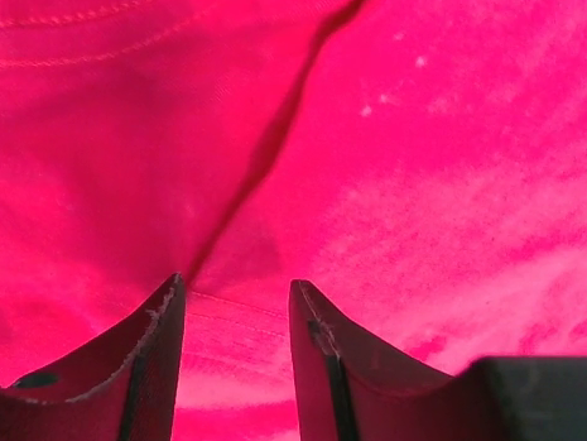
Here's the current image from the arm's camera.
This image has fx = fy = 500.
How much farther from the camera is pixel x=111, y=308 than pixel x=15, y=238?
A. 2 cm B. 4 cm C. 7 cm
A
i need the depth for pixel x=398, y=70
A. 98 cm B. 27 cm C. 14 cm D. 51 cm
C
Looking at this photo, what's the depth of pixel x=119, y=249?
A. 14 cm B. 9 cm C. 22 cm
A
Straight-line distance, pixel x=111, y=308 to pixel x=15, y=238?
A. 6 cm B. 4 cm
B
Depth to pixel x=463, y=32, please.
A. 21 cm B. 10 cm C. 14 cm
C
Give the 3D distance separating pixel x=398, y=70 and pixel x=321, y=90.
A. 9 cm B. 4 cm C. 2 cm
C
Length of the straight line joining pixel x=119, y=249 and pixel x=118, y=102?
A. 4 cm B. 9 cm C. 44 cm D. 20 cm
A
